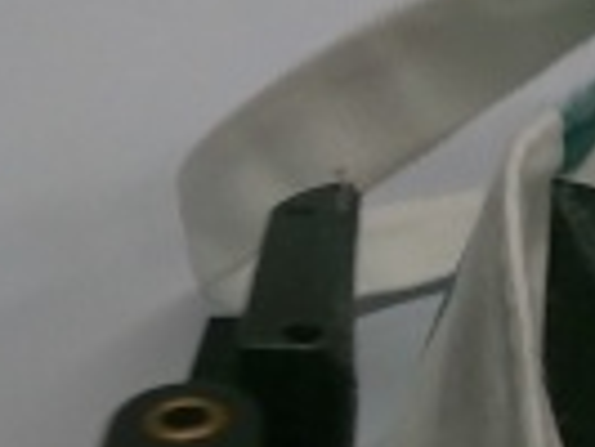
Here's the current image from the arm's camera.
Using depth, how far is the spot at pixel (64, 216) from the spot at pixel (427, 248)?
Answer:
8.5cm
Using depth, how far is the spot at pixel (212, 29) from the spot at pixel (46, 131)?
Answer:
6.1cm
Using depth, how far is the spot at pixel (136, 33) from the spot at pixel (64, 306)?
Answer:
9.4cm
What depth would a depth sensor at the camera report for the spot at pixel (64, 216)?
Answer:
23.2cm
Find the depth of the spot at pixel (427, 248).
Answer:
22.7cm
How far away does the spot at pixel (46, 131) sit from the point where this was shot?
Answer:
24.9cm
